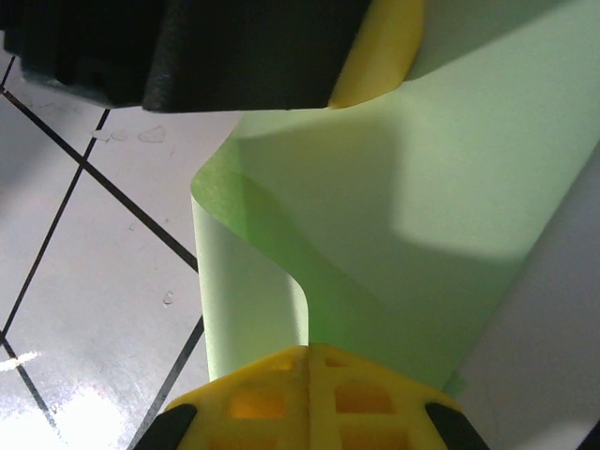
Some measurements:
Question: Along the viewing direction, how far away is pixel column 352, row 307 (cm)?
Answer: Roughly 10.3 centimeters

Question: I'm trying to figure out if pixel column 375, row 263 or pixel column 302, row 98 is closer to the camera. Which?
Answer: Pixel column 302, row 98

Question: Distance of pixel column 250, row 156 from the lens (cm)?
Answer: Roughly 12.5 centimeters

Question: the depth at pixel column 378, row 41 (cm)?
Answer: Roughly 7.5 centimeters

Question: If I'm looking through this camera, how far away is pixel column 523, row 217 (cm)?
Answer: Roughly 8.7 centimeters

